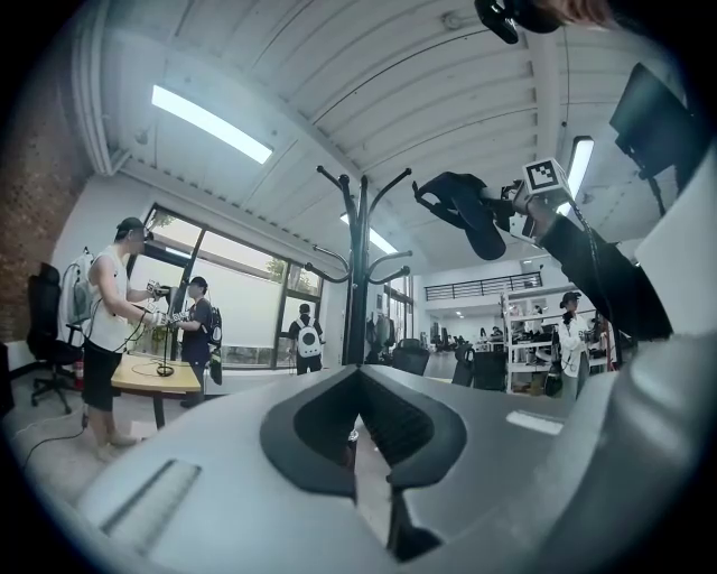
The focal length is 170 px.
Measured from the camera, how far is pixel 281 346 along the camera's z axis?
2.976m

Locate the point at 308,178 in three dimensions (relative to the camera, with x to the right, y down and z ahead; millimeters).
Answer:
(-595, -1281, 1782)

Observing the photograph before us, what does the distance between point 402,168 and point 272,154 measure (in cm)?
140.3

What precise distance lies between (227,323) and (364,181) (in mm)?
2984

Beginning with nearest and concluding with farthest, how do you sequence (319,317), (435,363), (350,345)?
(350,345) < (319,317) < (435,363)

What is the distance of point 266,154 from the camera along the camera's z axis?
3.602ft

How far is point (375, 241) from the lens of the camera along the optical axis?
2409 millimetres

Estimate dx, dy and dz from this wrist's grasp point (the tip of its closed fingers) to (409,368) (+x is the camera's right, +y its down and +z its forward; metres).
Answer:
(0.613, 0.951, 1.791)

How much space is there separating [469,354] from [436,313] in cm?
434.0

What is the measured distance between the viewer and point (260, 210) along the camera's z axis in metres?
2.316

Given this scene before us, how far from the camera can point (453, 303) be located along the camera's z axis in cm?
486.5

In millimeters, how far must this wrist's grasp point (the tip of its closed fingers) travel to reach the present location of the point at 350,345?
286

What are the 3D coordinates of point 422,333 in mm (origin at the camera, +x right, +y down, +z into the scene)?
(1974, 1460, 4909)

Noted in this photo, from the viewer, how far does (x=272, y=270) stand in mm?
3050

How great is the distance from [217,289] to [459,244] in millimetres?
4307

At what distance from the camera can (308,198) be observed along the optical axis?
2.112 meters

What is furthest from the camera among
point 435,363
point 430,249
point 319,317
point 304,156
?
point 435,363

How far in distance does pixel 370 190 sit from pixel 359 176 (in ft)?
0.714

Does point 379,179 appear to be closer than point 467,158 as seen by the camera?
No

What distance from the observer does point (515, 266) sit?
435.5cm

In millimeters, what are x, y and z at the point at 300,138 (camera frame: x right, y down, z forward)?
(-490, -1255, 1127)

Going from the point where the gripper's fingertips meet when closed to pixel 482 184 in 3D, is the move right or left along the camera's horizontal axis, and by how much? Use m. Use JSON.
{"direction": "right", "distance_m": 0.293}

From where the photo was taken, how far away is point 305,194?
6.668 ft

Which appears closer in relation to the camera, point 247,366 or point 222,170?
point 222,170

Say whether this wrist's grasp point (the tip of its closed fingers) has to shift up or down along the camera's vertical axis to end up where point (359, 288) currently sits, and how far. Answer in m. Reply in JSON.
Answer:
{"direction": "up", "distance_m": 0.047}

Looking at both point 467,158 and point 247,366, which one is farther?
point 247,366

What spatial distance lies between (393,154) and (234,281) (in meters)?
2.954
